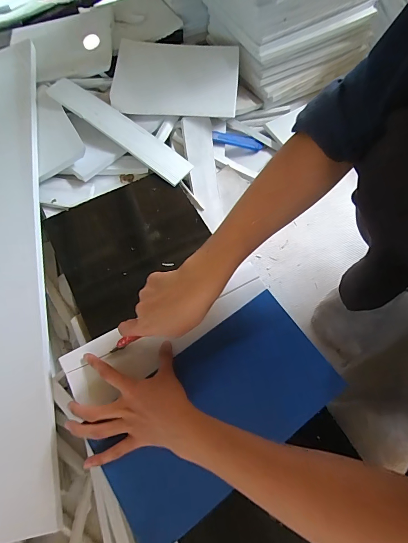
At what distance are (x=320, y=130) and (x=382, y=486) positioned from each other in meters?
0.275

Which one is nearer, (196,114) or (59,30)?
(196,114)

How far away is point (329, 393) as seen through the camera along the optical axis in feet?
1.323

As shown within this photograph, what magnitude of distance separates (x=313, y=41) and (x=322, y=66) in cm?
7.1

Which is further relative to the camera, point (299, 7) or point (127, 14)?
point (127, 14)

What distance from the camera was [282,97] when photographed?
2.139ft

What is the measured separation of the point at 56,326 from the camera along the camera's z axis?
1.613ft

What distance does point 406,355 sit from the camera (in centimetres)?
50.5

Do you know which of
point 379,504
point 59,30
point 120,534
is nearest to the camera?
point 379,504

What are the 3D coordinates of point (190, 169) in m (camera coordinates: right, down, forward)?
(-0.023, -0.173, 0.531)

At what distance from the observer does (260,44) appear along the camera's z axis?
1.788 ft

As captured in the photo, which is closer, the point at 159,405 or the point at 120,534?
the point at 159,405

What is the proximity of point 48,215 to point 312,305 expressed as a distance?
18.17 inches

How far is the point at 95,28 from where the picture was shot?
593 millimetres

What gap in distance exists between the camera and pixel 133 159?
0.534 metres

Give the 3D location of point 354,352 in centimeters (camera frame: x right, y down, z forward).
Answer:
(22.4, 12.0, 49.5)

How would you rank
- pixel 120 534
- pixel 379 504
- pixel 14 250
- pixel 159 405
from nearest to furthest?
pixel 379 504 < pixel 159 405 < pixel 120 534 < pixel 14 250

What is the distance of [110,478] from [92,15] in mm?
796

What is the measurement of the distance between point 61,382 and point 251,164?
50.7cm

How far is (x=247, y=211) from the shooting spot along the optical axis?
0.306 meters

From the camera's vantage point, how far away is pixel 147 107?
54.3 centimetres

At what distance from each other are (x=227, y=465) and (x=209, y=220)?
0.361 m

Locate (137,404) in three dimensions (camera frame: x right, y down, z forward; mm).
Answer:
(-71, 142, 355)
